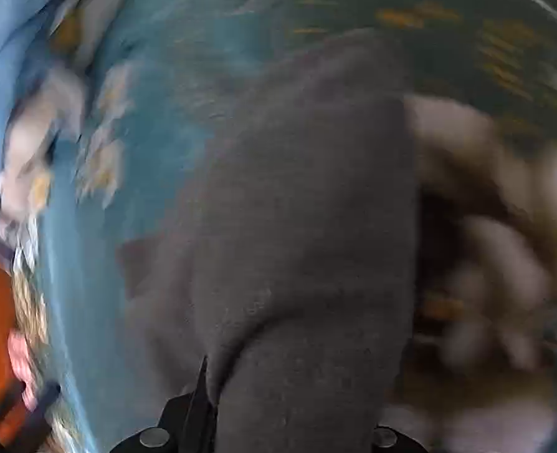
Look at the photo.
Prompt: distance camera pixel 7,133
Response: That's 45.5 centimeters.

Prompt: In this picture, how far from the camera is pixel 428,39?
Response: I'd estimate 14.4 centimeters.

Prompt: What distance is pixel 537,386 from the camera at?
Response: It's 11.2 centimeters away.

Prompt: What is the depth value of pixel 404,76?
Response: 15.4 centimeters, roughly.

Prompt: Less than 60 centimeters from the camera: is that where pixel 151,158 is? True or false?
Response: true

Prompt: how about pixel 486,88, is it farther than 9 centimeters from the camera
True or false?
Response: true

